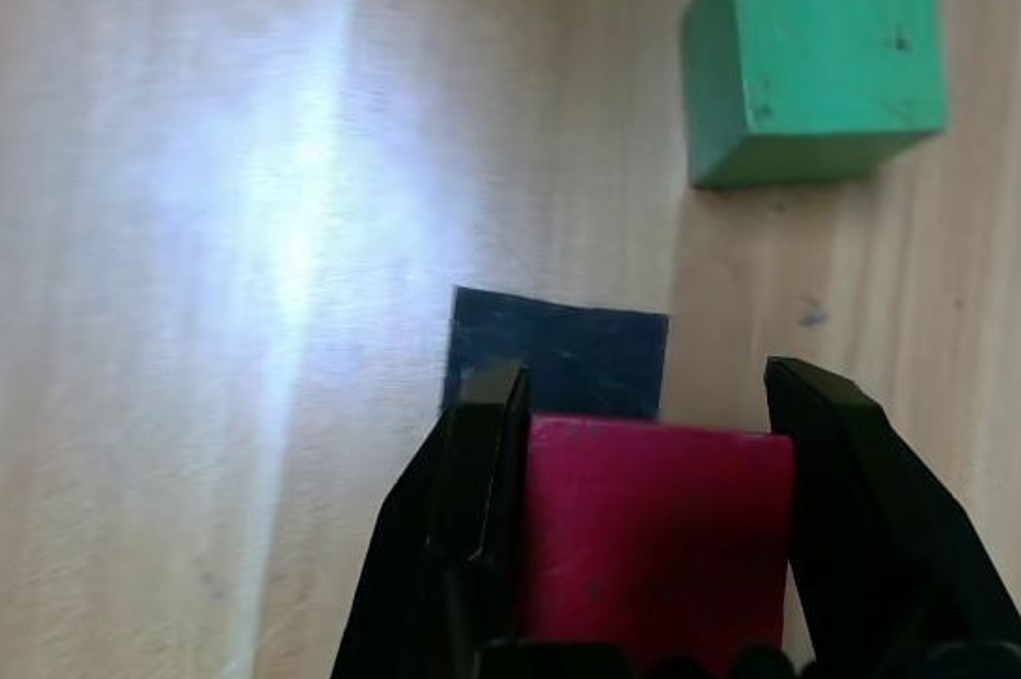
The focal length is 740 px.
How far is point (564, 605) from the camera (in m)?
0.107
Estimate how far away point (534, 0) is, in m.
0.168
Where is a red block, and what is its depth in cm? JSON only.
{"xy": [654, 525], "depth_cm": 11.0}
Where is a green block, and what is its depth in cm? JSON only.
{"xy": [811, 41], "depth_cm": 13.0}
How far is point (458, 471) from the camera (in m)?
0.096
